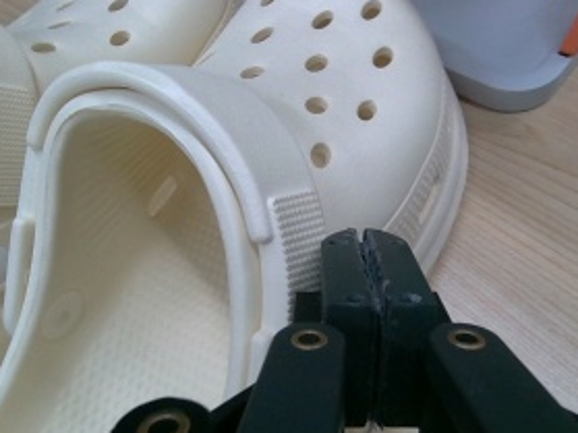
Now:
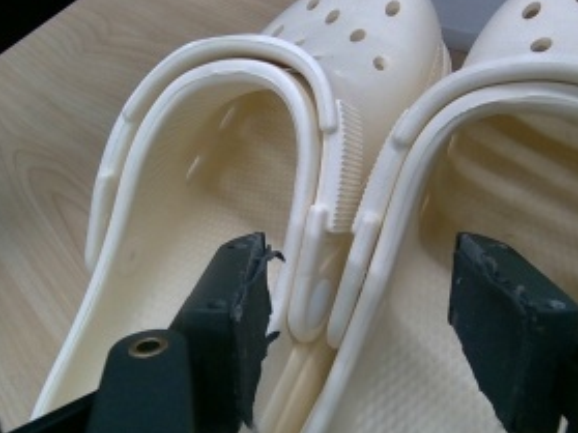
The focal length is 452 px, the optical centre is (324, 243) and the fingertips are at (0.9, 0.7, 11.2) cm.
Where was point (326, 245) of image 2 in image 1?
out of view
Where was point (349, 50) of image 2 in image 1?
[97, 20]
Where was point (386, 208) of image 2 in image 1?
[35, 209]
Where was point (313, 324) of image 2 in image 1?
out of view
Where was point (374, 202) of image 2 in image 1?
[26, 202]
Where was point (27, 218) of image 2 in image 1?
out of view
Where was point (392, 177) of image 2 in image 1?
[34, 177]
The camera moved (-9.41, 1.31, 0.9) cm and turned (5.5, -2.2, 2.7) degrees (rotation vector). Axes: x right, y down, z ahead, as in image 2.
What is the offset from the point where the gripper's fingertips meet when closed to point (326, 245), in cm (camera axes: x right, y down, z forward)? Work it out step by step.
In image 1: out of view, so can't triangulate
Depth ≈ 12.7 cm
Right of the camera = (x − centre x) × depth / focal length = (326 − 324) × 12.7 / 452 = 0.1 cm
Down from the camera = (y − centre y) × depth / focal length = (245 − 243) × 12.7 / 452 = 0.1 cm
Offset = (right, down, depth) − fingertips = (0.1, 0.1, 12.7) − (0.9, 0.7, 11.2) = (-0.8, -0.6, 1.5) cm
Between the fingers? no
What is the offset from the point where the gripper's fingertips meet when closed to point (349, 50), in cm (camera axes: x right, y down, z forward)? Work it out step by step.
In image 1: (97, 20)
Lens distortion: small
Corrected for the turn = (97, 20) rotated by (-5.5, 2.2, -2.7) degrees = (118, 85)
Parallax in x = 118 − 349 = -231 px
Pixels from centre = 118 − 324 = -206 px
Depth = (focal length × move right − pixels from centre × move ahead) / parallax = (452 × (-9.41) − (-206) × 0.9) / (-231) = (-4253.32 − (-185.4)) / (-231) = -4067.92 / (-231) = 17.6 cm
Right of the camera = (x − centre x) × depth / focal length = (349 − 324) × 17.6 / 452 = 1.0 cm
Down from the camera = (y − centre y) × depth / focal length = (50 − 243) × 17.6 / 452 = -7.5 cm
Offset = (right, down, depth) − fingertips = (1.0, -7.5, 17.6) − (0.9, 0.7, 11.2) = (0.1, -8.2, 6.4) cm
Between the fingers? no
